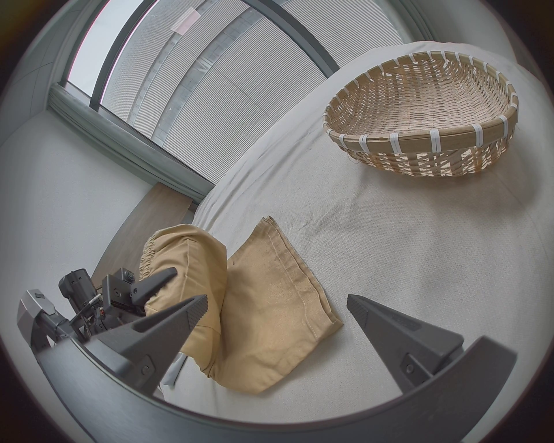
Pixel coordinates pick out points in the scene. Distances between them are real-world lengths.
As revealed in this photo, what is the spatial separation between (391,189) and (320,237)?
4.32 inches

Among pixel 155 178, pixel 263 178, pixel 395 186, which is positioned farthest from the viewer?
pixel 155 178

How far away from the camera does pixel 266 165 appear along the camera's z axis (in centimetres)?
50.3

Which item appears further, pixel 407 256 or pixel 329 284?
pixel 329 284

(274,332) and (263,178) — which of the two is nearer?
(274,332)

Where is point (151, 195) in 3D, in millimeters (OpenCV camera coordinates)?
(-1080, -233, 1048)

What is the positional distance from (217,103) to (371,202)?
1.256 metres

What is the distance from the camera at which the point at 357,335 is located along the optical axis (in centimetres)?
10.7

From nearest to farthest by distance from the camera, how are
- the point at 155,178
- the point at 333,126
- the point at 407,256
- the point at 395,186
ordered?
the point at 407,256
the point at 395,186
the point at 333,126
the point at 155,178

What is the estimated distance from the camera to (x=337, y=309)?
0.447 ft

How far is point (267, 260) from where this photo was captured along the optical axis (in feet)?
0.827

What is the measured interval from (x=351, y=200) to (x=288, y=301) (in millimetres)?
158

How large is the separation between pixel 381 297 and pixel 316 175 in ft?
0.747

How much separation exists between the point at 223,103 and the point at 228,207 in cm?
90.5

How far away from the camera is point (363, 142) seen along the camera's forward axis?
113 millimetres

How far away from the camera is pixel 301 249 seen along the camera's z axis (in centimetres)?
21.6

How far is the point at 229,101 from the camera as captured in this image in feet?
2.918

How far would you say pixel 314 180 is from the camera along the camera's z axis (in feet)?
0.882

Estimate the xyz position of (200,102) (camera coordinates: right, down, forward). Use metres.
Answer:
(-0.571, -0.906, 0.867)

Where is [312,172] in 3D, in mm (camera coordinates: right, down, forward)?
(73, -102, 291)

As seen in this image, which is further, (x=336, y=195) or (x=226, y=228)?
(x=226, y=228)

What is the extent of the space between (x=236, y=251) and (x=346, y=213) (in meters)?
0.250

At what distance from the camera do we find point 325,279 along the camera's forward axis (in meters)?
0.164
